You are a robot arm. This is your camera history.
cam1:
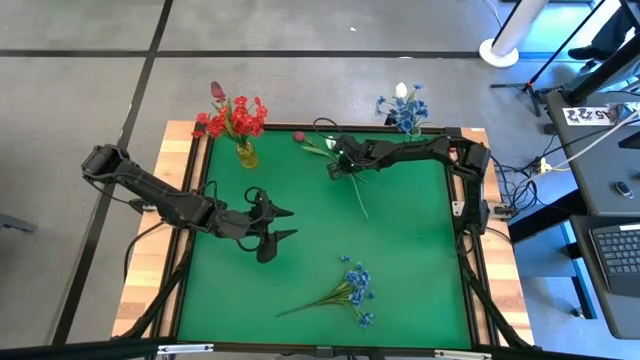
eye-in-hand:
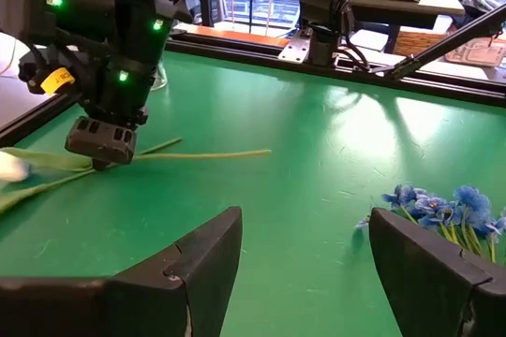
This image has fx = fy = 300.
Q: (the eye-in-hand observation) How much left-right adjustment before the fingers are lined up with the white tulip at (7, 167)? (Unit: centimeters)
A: Looks like 30.5 centimeters to the left.
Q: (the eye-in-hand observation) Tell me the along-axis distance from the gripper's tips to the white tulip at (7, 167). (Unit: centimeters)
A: The white tulip at (7, 167): 21.9 centimeters.
